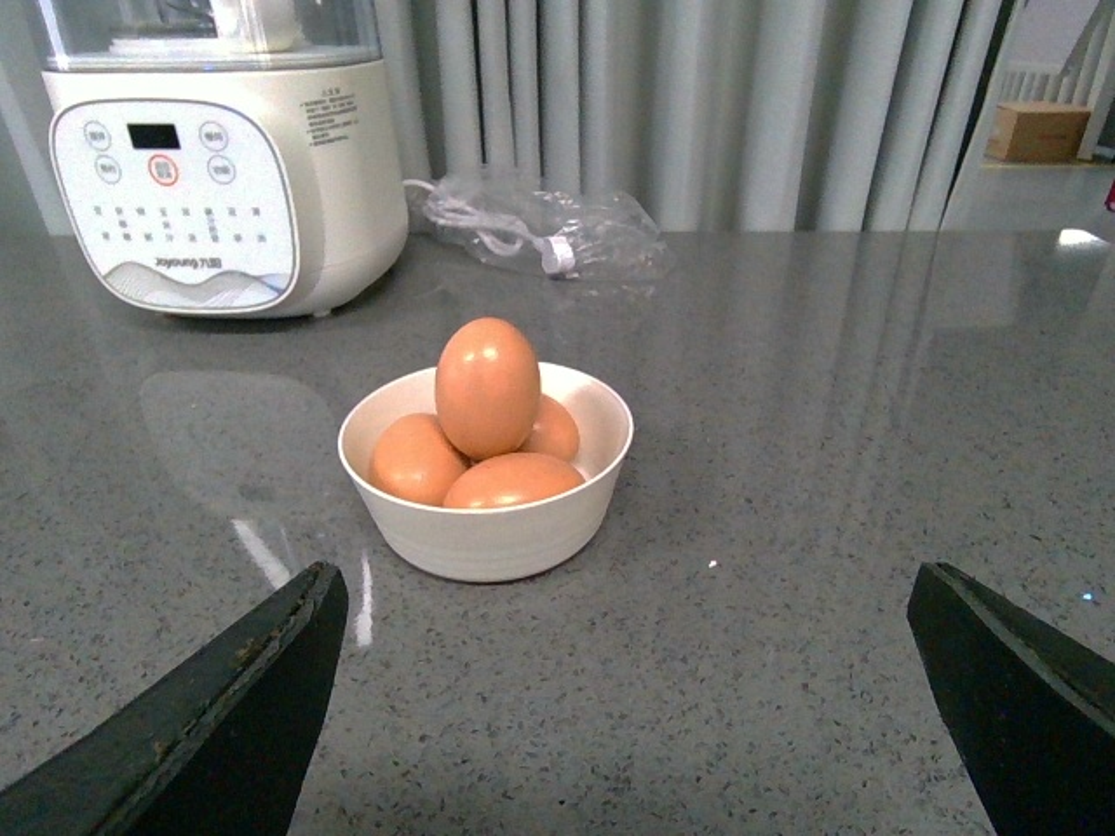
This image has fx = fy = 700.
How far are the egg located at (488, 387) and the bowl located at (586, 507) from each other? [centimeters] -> 6 cm.
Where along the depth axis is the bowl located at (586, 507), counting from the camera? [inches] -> 10 in.
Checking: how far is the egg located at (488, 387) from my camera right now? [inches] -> 10 in.
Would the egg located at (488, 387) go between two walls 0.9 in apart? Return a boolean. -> False
